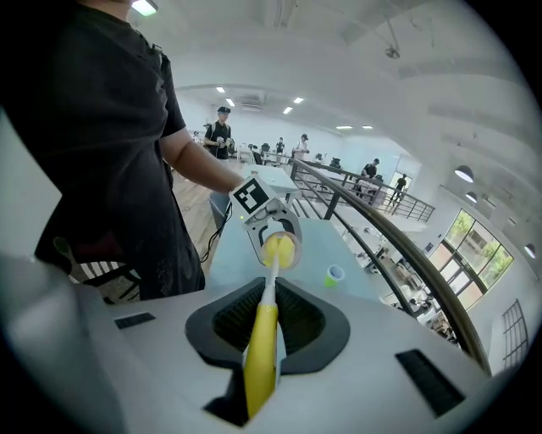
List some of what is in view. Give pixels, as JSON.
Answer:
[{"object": "brush", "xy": [260, 357]}]

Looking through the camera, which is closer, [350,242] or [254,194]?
[254,194]

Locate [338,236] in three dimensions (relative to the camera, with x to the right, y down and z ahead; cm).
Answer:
(48.6, 14.8, 83.6)

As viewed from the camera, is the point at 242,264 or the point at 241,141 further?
the point at 241,141

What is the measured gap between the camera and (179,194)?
2.531 m

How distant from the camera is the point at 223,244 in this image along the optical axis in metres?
0.619

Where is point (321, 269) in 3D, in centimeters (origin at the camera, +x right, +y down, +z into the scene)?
(25.7, 26.9, 58.3)

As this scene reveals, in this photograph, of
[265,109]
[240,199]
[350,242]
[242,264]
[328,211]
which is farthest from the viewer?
[265,109]

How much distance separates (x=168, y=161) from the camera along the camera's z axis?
0.295 metres

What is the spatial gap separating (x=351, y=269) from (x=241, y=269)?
22.56 inches

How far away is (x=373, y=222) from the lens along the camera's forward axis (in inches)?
26.42

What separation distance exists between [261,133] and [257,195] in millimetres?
6683

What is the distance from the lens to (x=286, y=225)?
11.70 inches

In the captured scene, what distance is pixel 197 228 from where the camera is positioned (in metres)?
1.802

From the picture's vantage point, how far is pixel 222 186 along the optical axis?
33.9cm

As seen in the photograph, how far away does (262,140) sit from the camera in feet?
18.908

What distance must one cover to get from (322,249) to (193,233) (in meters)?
1.742

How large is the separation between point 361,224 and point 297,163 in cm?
258.6
